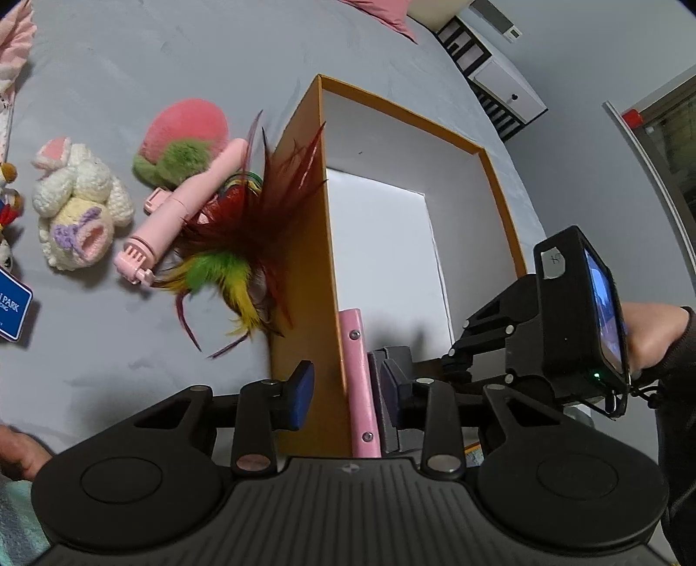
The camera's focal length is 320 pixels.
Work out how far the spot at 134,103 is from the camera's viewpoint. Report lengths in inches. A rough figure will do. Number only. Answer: 10
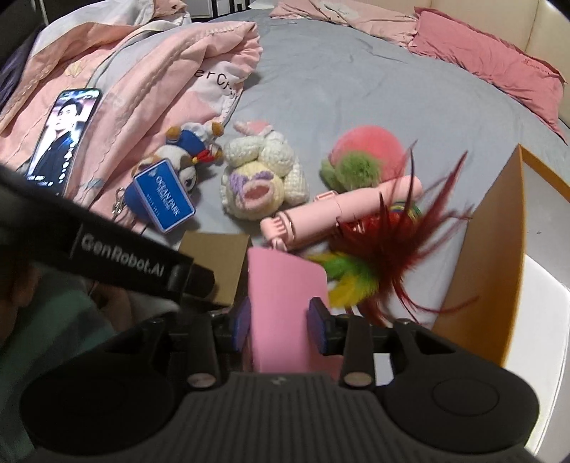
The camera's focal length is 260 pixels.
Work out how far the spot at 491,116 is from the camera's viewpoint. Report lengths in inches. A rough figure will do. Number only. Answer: 17
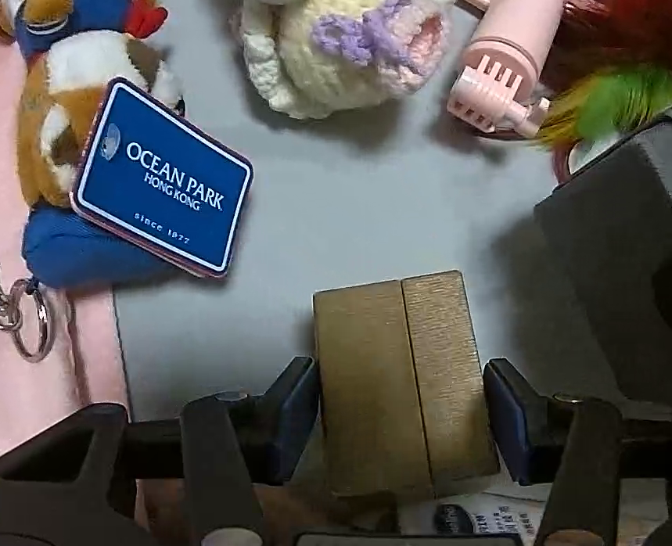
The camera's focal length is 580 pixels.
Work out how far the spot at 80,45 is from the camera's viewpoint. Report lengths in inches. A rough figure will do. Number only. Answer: 6
